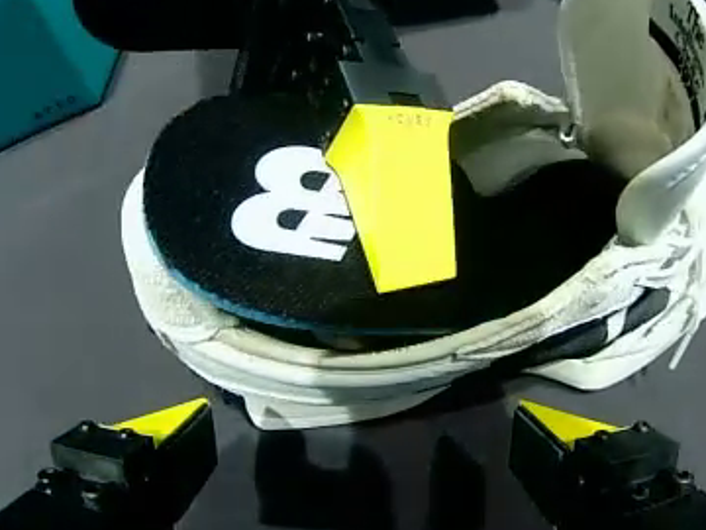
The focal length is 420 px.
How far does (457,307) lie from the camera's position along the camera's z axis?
0.307ft

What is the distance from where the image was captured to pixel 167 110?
0.27 meters

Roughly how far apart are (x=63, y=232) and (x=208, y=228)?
225 mm

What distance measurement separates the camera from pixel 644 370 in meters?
0.17

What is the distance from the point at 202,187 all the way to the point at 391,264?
4.5 cm

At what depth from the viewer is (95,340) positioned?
20.1 cm

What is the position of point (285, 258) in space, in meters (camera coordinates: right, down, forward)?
(-0.014, -0.001, 0.086)

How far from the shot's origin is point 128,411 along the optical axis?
0.604 ft

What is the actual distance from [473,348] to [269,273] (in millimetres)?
51

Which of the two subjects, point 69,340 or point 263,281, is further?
point 69,340

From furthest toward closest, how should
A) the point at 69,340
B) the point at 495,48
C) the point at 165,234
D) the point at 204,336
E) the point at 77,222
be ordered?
the point at 495,48 > the point at 77,222 > the point at 69,340 > the point at 204,336 > the point at 165,234

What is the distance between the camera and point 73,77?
0.806 feet

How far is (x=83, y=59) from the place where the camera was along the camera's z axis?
0.25 m

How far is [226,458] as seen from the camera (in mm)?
173

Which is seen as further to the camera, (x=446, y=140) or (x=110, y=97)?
(x=110, y=97)

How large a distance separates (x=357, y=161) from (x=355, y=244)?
0.72 inches

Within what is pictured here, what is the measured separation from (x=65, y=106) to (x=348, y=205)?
318 mm

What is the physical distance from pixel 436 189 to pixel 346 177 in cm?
2.1

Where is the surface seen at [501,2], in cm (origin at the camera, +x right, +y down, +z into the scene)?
(12.7, -23.3, 29.8)

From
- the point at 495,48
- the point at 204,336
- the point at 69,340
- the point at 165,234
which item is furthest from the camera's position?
the point at 495,48

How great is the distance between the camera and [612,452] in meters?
0.06

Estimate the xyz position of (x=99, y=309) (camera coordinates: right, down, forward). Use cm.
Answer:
(-14.8, 2.6, 20.8)

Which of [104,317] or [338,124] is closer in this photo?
[338,124]
